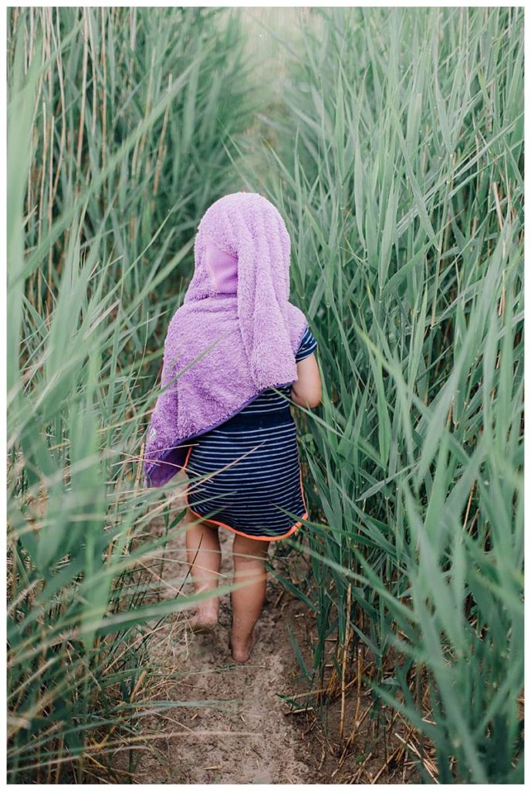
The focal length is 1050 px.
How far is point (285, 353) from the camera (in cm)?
185.2
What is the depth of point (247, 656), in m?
2.077
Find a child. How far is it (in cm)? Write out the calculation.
Location: (236, 404)
Edge pixels: (233, 657), (242, 192)
Span in pixels = √((242 - 233)² + (657 - 192)²) = 465 px
Real span ≈ 86.0 cm
Depth = focal length × real span / span in pixels = 1050 × 86.0 / 465 = 194.2 cm
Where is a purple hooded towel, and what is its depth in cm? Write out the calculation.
Location: (224, 330)
Edge pixels: (160, 484), (269, 201)
Span in pixels = √((269 - 160)² + (484 - 201)²) = 303 px
Real span ≈ 55.3 cm
Depth = focal length × real span / span in pixels = 1050 × 55.3 / 303 = 191.6 cm
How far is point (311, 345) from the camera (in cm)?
191.7
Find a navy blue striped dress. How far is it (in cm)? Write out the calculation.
Location: (251, 466)
Edge pixels: (232, 530), (308, 327)
Span in pixels = √((308 - 232)² + (530 - 327)²) = 217 px
Real span ≈ 40.2 cm
Depth = focal length × real span / span in pixels = 1050 × 40.2 / 217 = 194.5 cm
